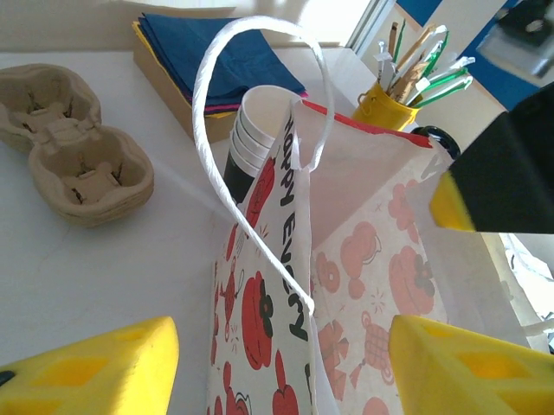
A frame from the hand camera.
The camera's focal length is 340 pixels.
Please report the distance between the lens and the spot at (59,222). Reply in plain English.
Estimated at 0.373 metres.
Compared with the spot at (537,197), is the spot at (136,242) closer to the camera? Write 1 for yes and 0 for no.
0
Camera-to-spot at (331,267) range? Reply in plain English.
Close to 0.362 metres.
i need the depth for the spot at (382,402)
Reply in plain English.
Depth: 0.272 metres.
